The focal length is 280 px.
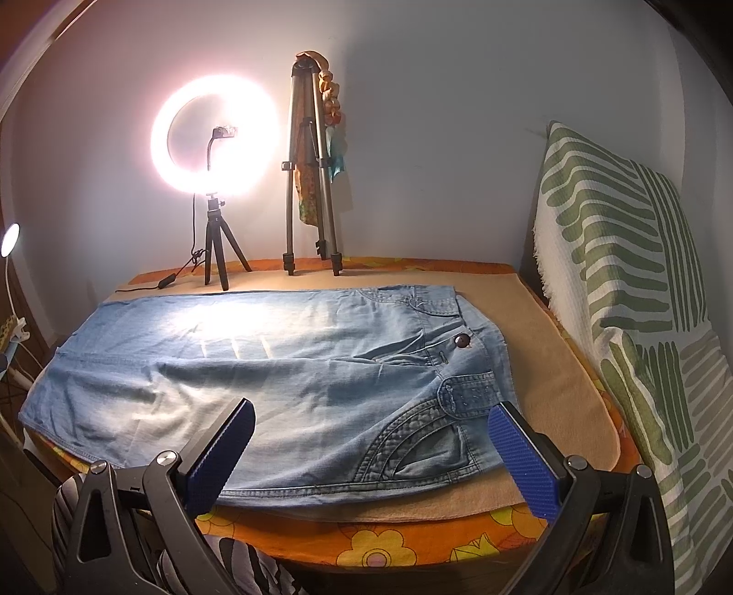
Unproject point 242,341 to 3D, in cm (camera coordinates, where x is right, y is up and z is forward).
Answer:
(-20.5, -4.5, 42.7)

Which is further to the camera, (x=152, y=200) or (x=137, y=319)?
(x=152, y=200)

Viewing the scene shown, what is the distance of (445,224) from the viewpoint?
2.146ft

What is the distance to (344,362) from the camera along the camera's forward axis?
1.208ft

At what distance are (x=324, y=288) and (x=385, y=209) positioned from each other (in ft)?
0.800

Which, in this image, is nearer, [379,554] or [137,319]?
[379,554]

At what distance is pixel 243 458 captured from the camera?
0.259 metres

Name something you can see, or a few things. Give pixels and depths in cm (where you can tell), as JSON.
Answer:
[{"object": "hip pocket", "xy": [426, 440], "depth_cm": 27.2}, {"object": "beige mat", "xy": [550, 389], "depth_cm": 33.5}, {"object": "tabletop", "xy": [564, 412], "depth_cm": 29.9}, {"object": "green-striped cushion", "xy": [632, 284]}]

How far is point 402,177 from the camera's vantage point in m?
0.593

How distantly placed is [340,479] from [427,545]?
0.348ft

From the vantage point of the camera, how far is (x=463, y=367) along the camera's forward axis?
0.348 m

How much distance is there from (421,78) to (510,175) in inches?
12.32

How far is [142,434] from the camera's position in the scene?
0.851 feet

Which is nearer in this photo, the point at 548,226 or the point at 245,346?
the point at 245,346

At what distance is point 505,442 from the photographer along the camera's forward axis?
9.2 cm

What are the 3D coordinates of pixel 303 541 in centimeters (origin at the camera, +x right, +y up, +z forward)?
(-5.9, -20.8, 19.0)

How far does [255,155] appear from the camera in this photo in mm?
552

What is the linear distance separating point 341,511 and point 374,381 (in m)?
0.168
